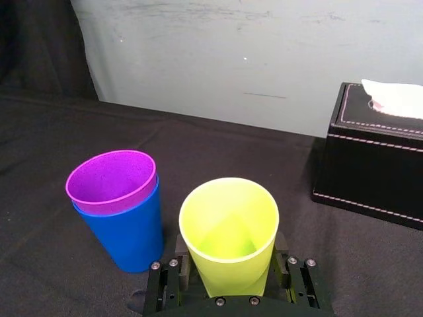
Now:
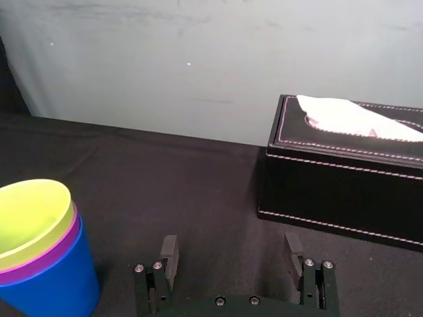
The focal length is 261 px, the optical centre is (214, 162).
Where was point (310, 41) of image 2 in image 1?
[376, 34]
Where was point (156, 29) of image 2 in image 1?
[216, 25]
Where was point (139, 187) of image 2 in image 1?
[197, 165]
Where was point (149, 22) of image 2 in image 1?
[210, 18]
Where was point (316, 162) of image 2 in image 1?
[380, 143]
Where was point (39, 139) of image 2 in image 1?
[109, 120]
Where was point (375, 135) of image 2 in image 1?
out of view
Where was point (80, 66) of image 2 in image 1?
[144, 60]
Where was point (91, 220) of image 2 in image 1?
hidden
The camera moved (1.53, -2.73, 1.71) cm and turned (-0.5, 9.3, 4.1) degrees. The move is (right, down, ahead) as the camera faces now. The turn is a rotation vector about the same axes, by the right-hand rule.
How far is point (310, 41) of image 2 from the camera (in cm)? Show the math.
In image 1: (376, 34)
Lens distortion: small
Corrected for the turn = (376, 34) rotated by (0.5, -9.3, -4.1) degrees = (314, 32)
Disparity in y = 32 - 41 = -9 px, too small to triangulate
Estimated depth ~ 52.6 cm
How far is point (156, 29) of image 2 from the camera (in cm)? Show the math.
In image 1: (216, 25)
Lens distortion: small
Corrected for the turn = (216, 25) rotated by (0.5, -9.3, -4.1) degrees = (163, 22)
Disparity in x = 163 - 156 = 7 px, too small to triangulate
Estimated depth ~ 60.4 cm
